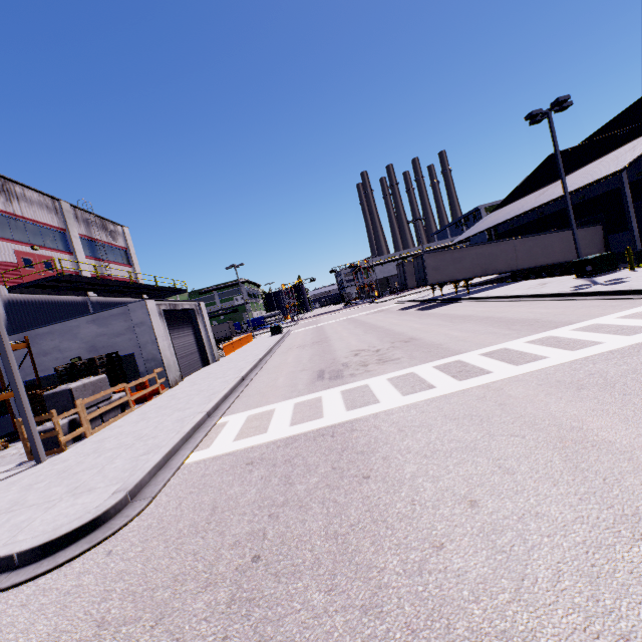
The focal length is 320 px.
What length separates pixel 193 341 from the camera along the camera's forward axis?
75.1ft

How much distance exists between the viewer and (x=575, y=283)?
16828 mm

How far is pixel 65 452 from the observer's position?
9586 mm

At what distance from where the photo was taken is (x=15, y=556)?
4.68 m

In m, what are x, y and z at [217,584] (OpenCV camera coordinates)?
(-1.12, 2.85, 3.47)

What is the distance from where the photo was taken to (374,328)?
22312mm

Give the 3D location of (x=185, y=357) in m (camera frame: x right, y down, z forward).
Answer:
(-8.85, 2.38, 20.91)

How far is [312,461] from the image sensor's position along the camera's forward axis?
18.5 feet

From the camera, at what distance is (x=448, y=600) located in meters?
2.66

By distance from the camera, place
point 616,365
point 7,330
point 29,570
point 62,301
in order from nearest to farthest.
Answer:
1. point 29,570
2. point 616,365
3. point 7,330
4. point 62,301

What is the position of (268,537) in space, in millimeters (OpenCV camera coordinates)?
(-656, 2694, 4000)

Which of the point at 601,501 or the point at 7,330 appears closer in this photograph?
the point at 601,501

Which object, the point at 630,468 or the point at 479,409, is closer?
the point at 630,468

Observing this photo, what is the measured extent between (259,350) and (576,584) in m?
23.8

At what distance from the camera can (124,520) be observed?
518 cm

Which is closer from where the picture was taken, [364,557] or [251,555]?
[364,557]

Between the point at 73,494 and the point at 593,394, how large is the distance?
9715 mm

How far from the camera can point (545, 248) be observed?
26875 mm

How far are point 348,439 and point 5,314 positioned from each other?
21353 millimetres

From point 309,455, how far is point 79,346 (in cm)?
1687

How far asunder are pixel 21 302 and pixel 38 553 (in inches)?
796

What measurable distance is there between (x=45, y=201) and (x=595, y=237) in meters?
42.9

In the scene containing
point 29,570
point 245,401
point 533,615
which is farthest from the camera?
point 245,401
